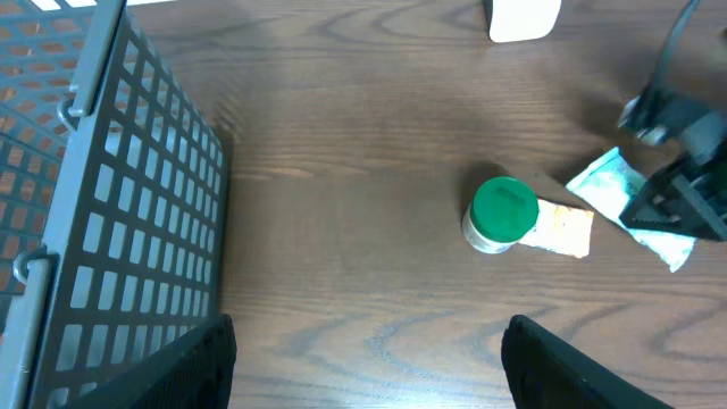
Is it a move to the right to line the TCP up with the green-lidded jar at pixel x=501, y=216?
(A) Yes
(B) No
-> (A)
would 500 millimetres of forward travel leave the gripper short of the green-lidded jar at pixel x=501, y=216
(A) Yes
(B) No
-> (B)
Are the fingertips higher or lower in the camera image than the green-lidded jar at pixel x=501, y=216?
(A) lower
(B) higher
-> (A)
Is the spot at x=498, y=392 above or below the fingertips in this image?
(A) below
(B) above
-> (A)
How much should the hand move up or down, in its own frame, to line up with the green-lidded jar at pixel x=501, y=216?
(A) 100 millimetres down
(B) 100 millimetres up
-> (A)
